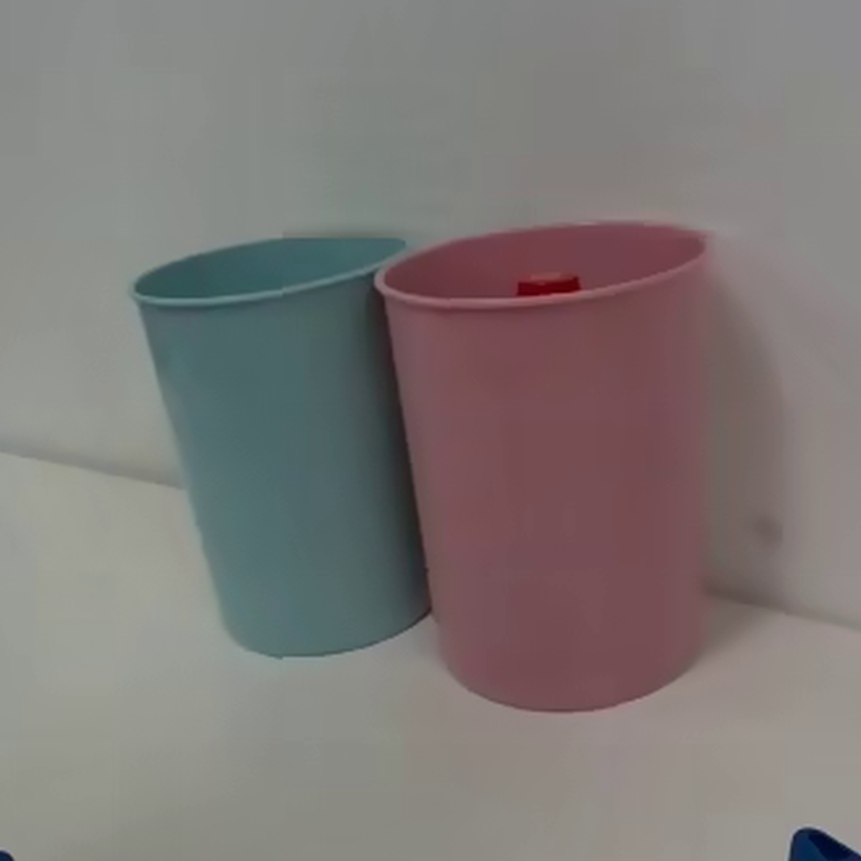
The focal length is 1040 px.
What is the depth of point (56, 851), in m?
0.500
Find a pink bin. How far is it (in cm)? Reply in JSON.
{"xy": [558, 482], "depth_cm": 48.0}
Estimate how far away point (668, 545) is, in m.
0.513
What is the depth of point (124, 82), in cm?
72.7
